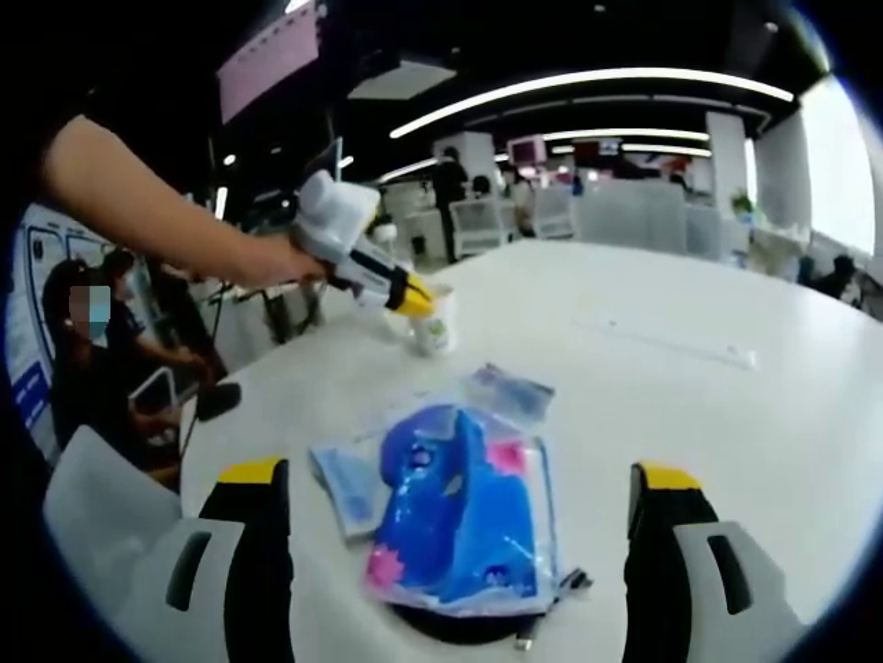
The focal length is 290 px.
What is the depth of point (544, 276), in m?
0.63
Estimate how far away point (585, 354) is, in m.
0.34
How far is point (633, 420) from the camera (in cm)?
23.1
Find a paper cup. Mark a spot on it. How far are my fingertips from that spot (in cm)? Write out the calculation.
Where the fingertips would meet: pixel (479, 456), depth: about 12.8 cm
Paper cup: pixel (433, 330), depth: about 37.7 cm
Forward = object depth - fingertip depth = 37.7 - 12.8 = 24.9 cm
Right of the fingertips: about -3.8 cm
Down from the fingertips: about -6.3 cm
Total distance = sqrt(forward^2 + right^2 + down^2) = sqrt(24.9^2 + (-3.8)^2 + (-6.3)^2) = 26.0 cm
